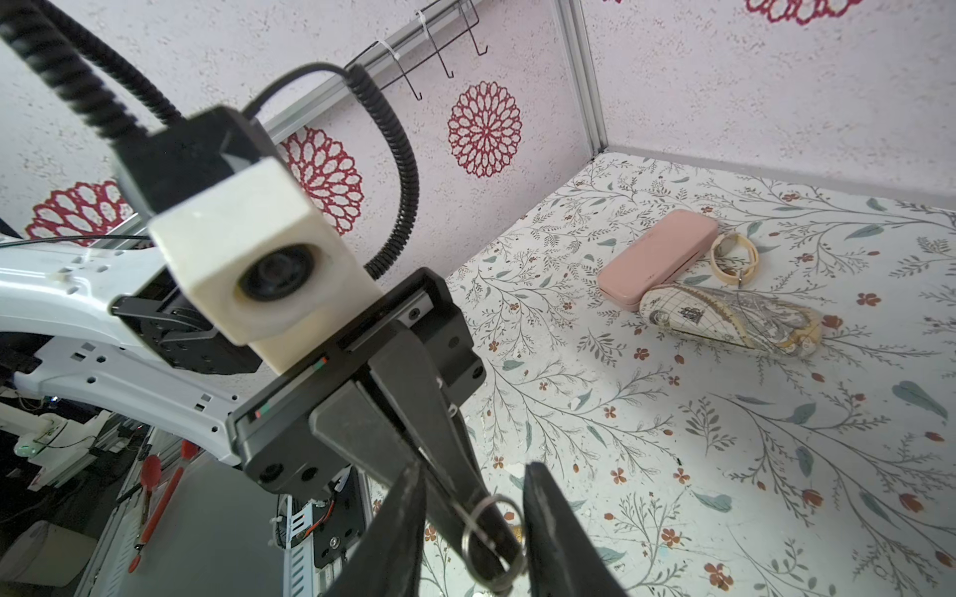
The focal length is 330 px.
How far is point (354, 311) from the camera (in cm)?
14.3
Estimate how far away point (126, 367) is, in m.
0.326
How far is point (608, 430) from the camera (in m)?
0.363
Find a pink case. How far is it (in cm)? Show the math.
Pixel: (662, 253)
Edge pixels: (608, 298), (706, 217)
Size in the image = sqrt((706 - 608)^2 + (298 - 217)^2) = 127 px
Actual size ≈ 16.9 cm
Depth = focal length * actual size / size in the image = 330 * 16.9 / 127 = 43.9 cm
